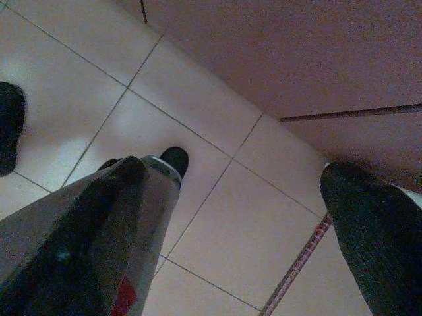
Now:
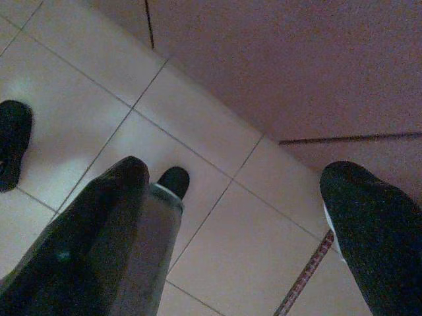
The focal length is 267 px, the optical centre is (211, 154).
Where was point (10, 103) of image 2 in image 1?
[2, 85]
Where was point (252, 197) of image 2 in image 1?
[252, 176]
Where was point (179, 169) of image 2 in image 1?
[178, 149]
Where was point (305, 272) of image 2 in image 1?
[306, 248]
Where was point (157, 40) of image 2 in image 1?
[149, 14]
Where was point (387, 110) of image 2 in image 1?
[389, 81]
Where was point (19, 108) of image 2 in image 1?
[12, 90]
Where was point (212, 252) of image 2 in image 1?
[213, 231]
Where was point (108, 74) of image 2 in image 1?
[101, 52]
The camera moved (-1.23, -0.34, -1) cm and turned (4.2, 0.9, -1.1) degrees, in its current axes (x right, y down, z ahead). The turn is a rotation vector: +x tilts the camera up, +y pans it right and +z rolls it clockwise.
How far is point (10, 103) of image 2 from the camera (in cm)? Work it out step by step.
Same point in image 1: (2, 85)
Lens distortion: small
With the camera's turn undone = (2, 85) rotated by (-4.2, -0.9, 1.1) degrees = (0, 101)
Parallax in x = 0 - 10 = -10 px
Pixels from centre = 0 - 211 = -211 px
Depth = (focal length * move right - pixels from centre * move ahead) / parallax = (267 * (-1.23) - (-211) * (-1)) / (-10) = (-328.41 - 211) / (-10) = -539.41 / (-10) = 53.9 cm
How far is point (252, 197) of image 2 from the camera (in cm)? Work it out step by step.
Same point in image 1: (252, 176)
Lens distortion: small
With the camera's turn undone = (252, 176) rotated by (-4.2, -0.9, 1.1) degrees = (247, 197)
Parallax in x = 247 - 252 = -5 px, too small to triangulate
Depth ≈ 65.5 cm
